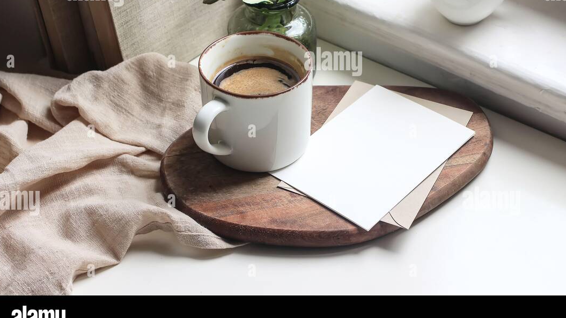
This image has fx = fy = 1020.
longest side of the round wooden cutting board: 23.8 centimeters
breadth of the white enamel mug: 8.0 centimeters
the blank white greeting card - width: 8.6 centimeters
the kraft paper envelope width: 11.0 centimeters
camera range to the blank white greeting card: 79.8 centimeters
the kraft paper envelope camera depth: 77.2 centimeters
